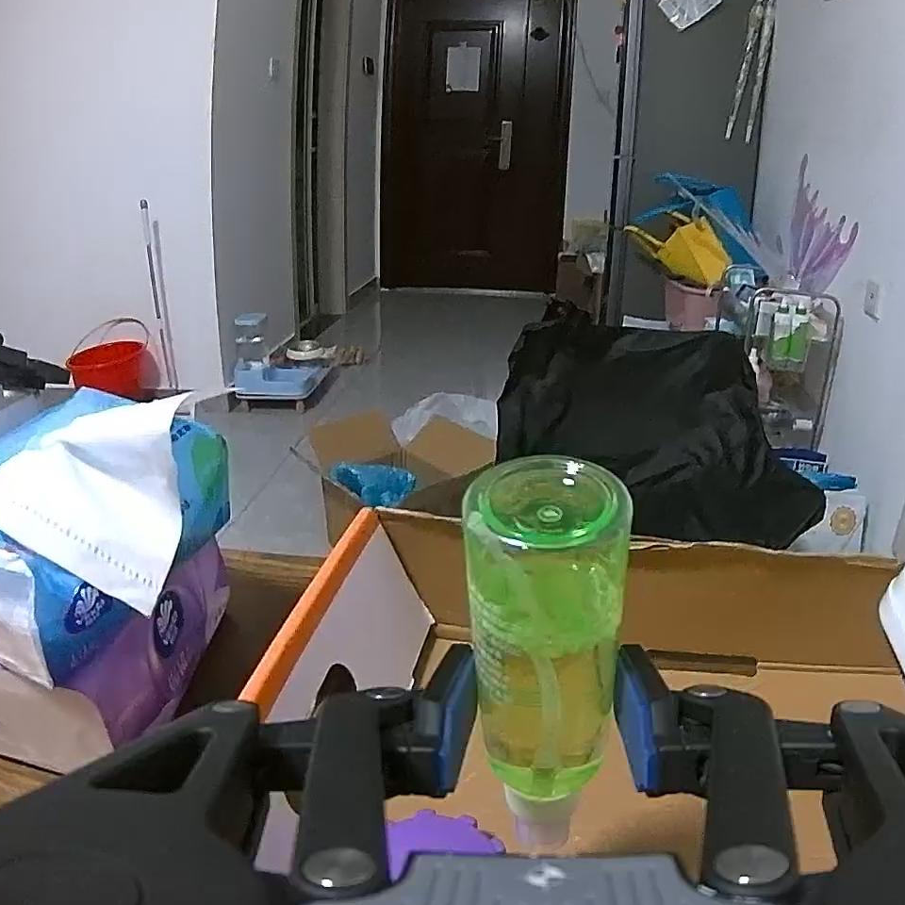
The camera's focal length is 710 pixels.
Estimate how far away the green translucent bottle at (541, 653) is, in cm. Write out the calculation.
True size ≈ 2.6 cm
Endpoints: (475, 653), (616, 653)
Apparent size = 616 − 475 = 141 px
Depth = focal length × true size ÷ apparent size = 710 × 2.6 ÷ 141 = 13.1 cm
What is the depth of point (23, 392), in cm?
27.7
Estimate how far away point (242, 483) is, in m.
1.98
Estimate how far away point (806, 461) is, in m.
1.72
